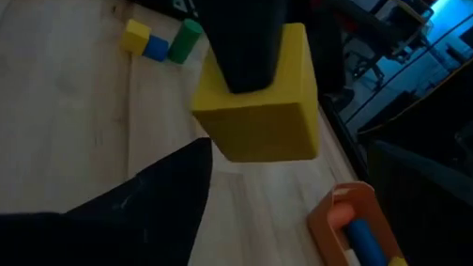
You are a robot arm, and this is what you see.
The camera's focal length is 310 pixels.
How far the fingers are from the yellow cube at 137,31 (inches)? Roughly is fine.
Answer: 14 in
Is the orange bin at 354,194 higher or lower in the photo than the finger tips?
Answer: lower
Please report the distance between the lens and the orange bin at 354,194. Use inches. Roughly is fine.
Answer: 16 in
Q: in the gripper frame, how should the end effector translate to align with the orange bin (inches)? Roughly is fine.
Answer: 4 in to the right and 8 in down
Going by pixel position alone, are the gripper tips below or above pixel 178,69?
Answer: below
